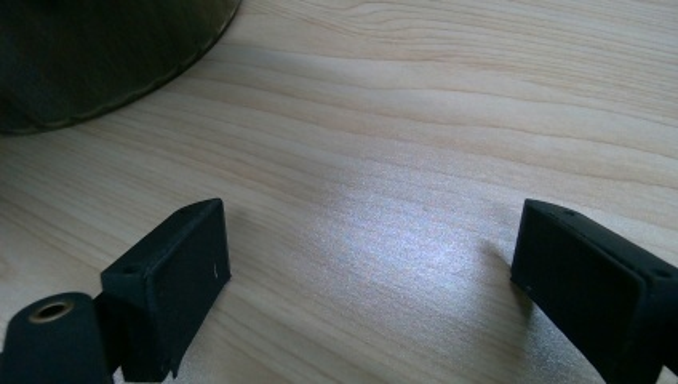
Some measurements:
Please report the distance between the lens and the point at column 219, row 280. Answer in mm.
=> about 93 millimetres
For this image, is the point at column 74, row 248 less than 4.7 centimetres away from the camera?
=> no
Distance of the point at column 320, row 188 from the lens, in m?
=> about 0.114 metres
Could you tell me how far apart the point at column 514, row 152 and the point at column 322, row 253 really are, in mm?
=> about 76 millimetres
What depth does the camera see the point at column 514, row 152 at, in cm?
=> about 12.1 centimetres
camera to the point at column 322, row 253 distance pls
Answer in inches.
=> about 4.1 inches
